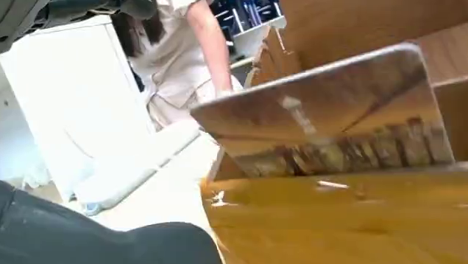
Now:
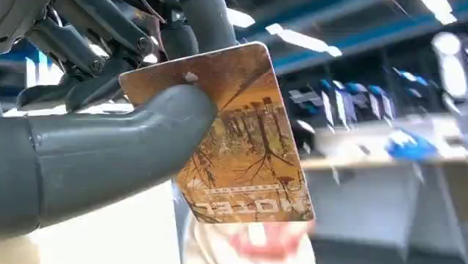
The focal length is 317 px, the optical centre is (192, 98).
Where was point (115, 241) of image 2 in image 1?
[91, 102]
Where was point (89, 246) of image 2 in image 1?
[69, 108]
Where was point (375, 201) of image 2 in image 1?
hidden
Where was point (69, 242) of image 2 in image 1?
[51, 106]
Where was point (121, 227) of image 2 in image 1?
[92, 91]
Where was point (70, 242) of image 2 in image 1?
[51, 105]
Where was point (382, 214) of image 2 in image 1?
hidden
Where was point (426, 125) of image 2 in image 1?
hidden
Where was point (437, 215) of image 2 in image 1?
hidden
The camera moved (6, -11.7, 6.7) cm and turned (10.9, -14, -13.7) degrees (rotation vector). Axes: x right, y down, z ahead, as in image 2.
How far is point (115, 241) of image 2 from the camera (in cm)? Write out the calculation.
Same point in image 1: (91, 102)
Lens distortion: small
Corrected for the turn = (91, 102) rotated by (-10.9, 14, 13.7) degrees = (165, 147)
Parallax in y = 147 − 241 = -94 px
Pixels from centre = 147 − 98 = 49 px
Depth = (focal length × move down − pixels from centre × move ahead) ÷ parallax = (317 × (-11.7) − 49 × 6.7) ÷ (-94) = (-3708.9 − 328.3) ÷ (-94) = -4037.2 ÷ (-94) = 42.9 cm
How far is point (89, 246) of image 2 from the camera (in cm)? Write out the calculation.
Same point in image 1: (69, 108)
Lens distortion: small
Corrected for the turn = (69, 108) rotated by (-10.9, 14, 13.7) degrees = (144, 147)
Parallax in y = 147 − 246 = -99 px
Pixels from centre = 147 − 98 = 49 px
Depth = (focal length × move down − pixels from centre × move ahead) ÷ parallax = (317 × (-11.7) − 49 × 6.7) ÷ (-99) = (-3708.9 − 328.3) ÷ (-99) = -4037.2 ÷ (-99) = 40.8 cm
